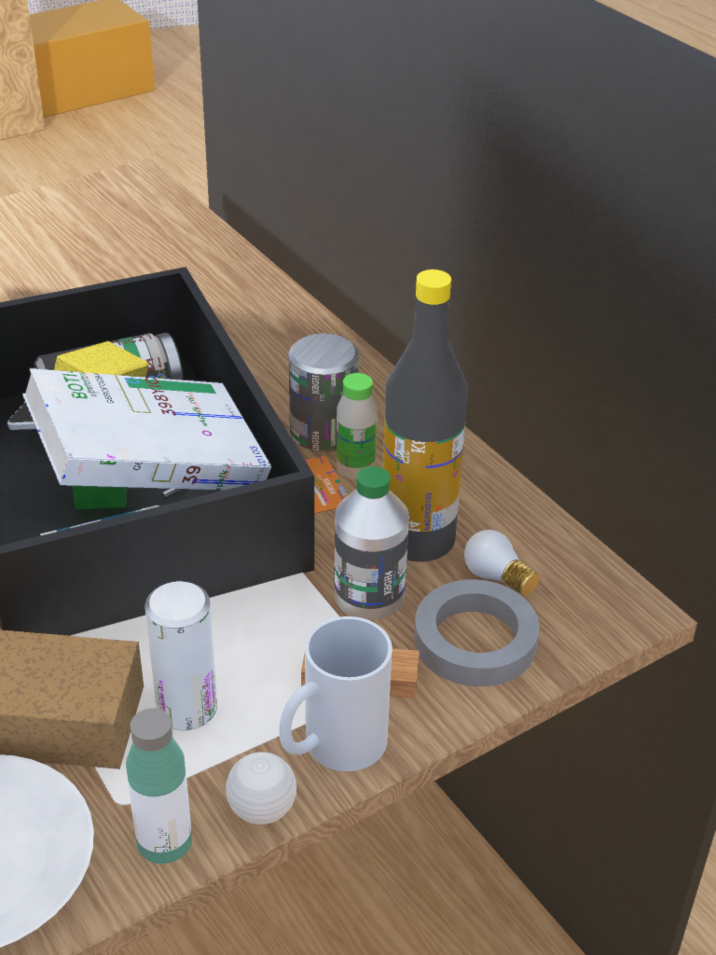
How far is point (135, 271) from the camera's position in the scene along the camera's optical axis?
176.9 centimetres

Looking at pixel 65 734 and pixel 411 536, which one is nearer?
pixel 65 734

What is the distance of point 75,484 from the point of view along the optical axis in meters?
1.21

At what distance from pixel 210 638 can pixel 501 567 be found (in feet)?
1.03

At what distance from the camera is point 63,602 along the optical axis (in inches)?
48.80

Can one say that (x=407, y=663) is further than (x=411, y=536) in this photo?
No

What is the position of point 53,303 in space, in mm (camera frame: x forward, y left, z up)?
(1499, 333, 190)

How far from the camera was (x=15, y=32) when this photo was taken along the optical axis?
372.4 cm

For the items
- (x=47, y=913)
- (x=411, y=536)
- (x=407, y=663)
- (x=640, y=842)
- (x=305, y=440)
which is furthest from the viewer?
(x=640, y=842)

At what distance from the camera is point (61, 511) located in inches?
55.07

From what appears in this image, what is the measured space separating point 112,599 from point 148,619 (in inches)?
6.37

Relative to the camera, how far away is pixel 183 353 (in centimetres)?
160.7

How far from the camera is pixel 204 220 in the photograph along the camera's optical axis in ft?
6.15

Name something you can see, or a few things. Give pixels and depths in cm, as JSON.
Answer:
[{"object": "bottle", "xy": [371, 547], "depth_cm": 123.3}]

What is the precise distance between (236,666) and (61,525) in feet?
0.87

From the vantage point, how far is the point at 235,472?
4.195 feet

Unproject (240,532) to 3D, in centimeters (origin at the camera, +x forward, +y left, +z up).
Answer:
(127.3, 10.9, -5.1)

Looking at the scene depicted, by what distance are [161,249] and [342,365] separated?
1.629 feet
